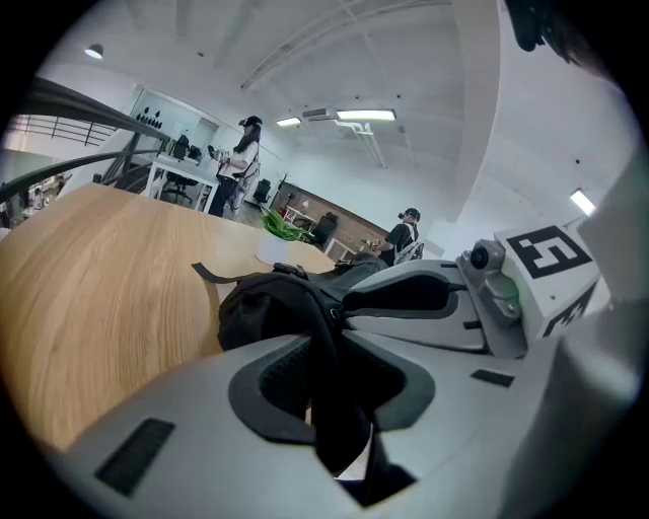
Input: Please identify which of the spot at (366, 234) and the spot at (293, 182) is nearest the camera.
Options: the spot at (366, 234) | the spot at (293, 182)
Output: the spot at (366, 234)
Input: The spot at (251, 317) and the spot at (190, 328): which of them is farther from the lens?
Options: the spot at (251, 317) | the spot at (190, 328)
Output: the spot at (190, 328)
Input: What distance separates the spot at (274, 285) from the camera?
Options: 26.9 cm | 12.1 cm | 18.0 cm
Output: 12.1 cm
